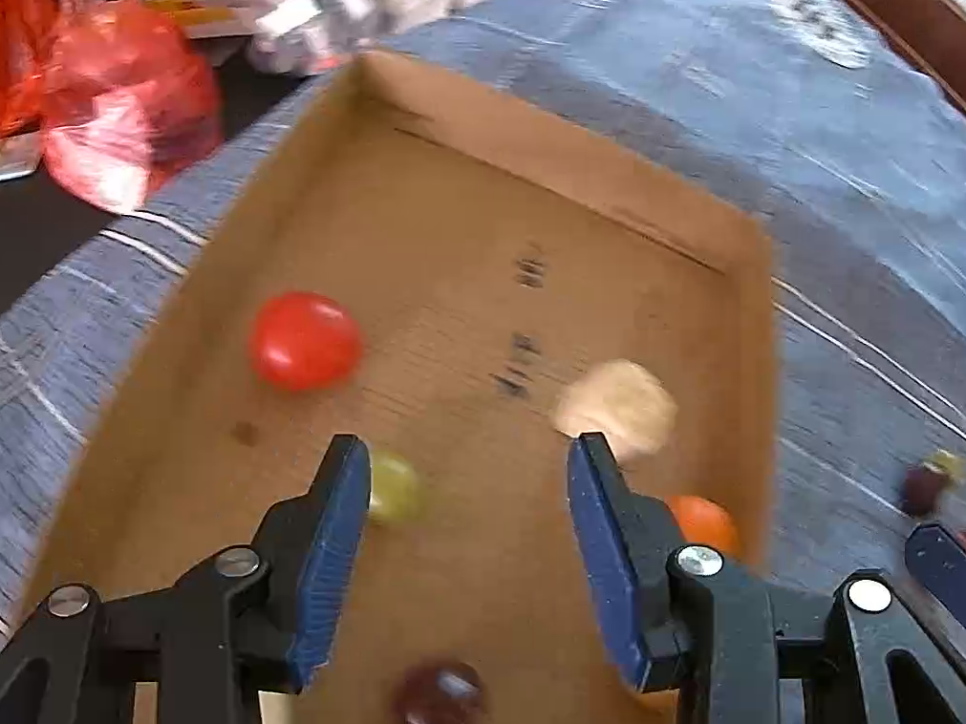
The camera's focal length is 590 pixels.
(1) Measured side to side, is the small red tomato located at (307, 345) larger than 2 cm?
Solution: yes
